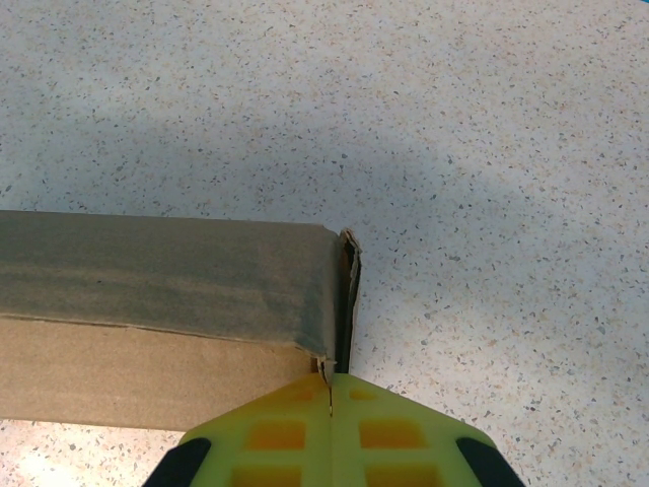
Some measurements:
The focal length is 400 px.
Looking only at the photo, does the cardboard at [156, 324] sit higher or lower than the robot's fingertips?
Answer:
higher
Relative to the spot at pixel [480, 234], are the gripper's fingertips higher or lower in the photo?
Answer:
lower
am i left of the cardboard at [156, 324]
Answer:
no
